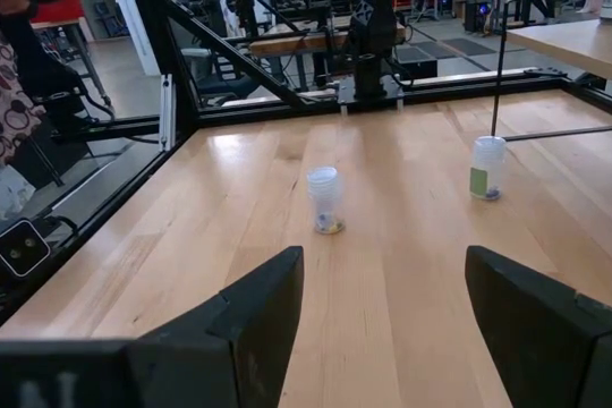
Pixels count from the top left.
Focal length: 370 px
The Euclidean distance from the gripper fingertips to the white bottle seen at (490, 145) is 30.3 centimeters.
